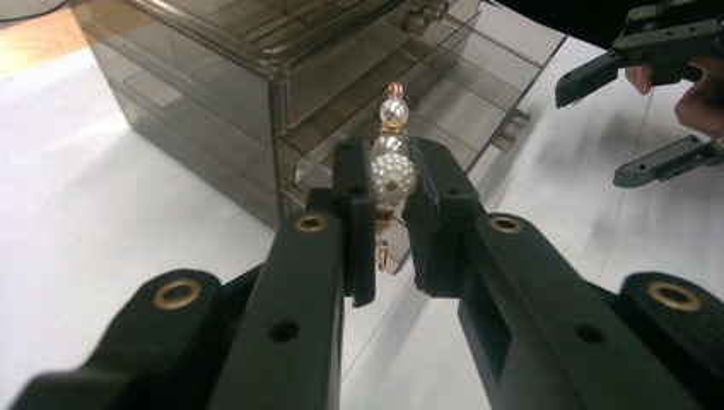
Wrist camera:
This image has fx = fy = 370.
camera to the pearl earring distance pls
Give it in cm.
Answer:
9.9
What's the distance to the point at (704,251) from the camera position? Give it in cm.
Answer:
24.2
